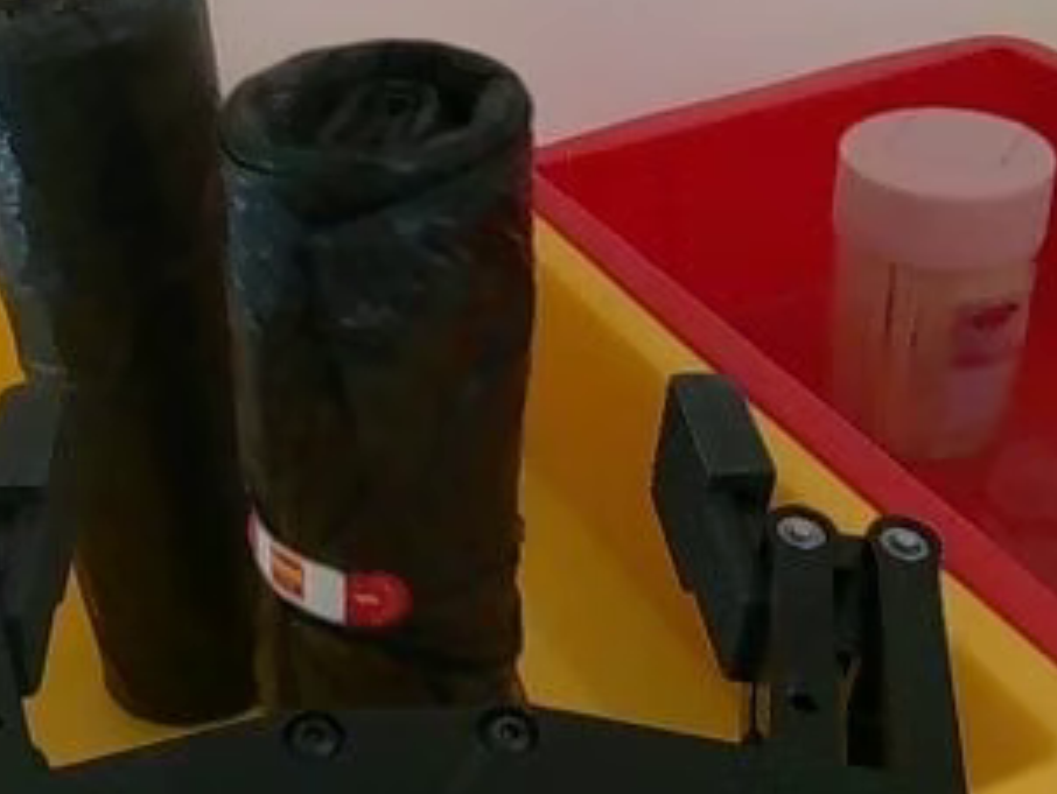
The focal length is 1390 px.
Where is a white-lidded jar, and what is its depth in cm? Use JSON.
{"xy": [943, 194], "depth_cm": 31.9}
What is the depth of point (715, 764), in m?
0.112
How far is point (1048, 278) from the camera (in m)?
0.416
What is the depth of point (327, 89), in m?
0.196
